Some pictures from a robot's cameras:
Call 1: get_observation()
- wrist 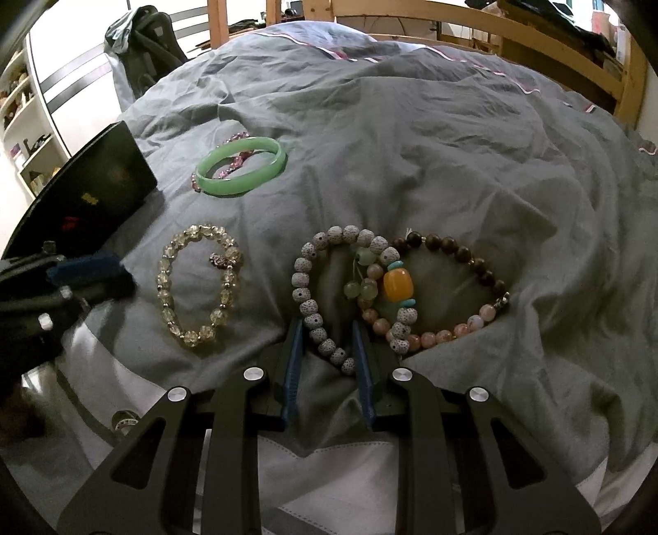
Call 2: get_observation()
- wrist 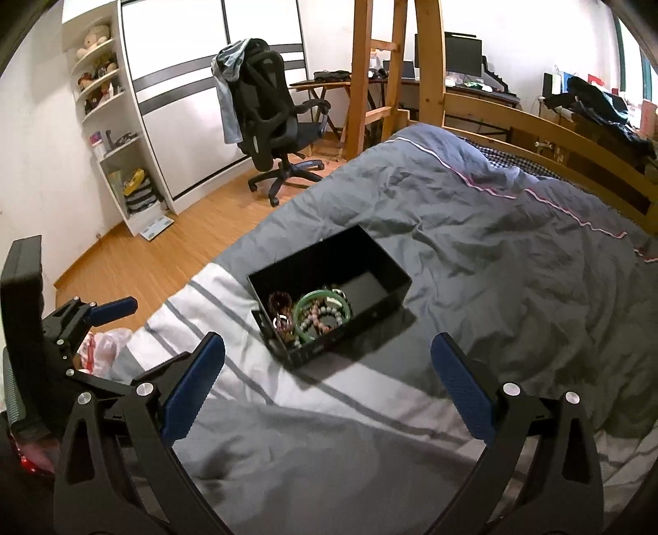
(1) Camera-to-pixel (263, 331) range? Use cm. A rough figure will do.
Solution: 30 cm
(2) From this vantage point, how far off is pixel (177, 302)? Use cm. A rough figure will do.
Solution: 33 cm
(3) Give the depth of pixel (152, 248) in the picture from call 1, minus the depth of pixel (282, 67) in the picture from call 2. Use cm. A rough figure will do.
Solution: -89 cm
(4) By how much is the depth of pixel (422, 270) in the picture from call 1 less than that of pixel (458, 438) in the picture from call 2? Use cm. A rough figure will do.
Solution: 9 cm
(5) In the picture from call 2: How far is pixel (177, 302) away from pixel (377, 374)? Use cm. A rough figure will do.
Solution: 30 cm
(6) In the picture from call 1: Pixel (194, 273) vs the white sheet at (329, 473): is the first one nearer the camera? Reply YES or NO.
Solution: NO
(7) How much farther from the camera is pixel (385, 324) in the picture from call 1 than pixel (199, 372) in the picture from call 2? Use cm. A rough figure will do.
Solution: 2 cm
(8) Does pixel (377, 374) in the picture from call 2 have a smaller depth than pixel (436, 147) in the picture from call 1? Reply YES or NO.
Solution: NO
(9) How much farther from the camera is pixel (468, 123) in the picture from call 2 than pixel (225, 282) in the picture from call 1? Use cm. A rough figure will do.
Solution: 146 cm
